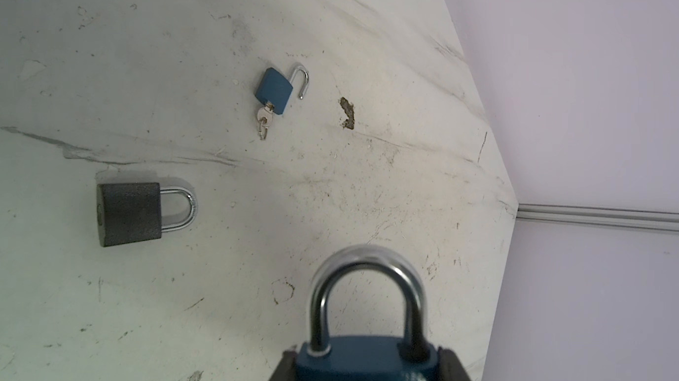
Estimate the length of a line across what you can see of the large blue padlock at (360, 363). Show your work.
Physical size ≈ 3.6 cm
Edge pixels: (296, 363), (438, 363)
Apparent size = 438 − 296 = 142 px
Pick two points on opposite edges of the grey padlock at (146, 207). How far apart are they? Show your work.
Physical size ≈ 3.1 cm
Edge pixels: (145, 182), (148, 239)
Apparent size = √((148 − 145)² + (239 − 182)²) = 57 px
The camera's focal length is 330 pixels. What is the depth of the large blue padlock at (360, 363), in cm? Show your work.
Depth = focal length × physical size / apparent size = 330 × 3.6 / 142 = 8.4 cm
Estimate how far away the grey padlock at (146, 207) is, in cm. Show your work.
Depth = focal length × physical size / apparent size = 330 × 3.1 / 57 = 17.9 cm
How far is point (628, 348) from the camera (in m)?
0.625
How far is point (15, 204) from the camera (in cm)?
15.9
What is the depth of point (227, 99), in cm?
24.0
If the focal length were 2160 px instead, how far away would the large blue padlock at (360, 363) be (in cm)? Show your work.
Depth = focal length × physical size / apparent size = 2160 × 3.6 / 142 = 54.8 cm
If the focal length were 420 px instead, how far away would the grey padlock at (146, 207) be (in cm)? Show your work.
Depth = focal length × physical size / apparent size = 420 × 3.1 / 57 = 22.8 cm
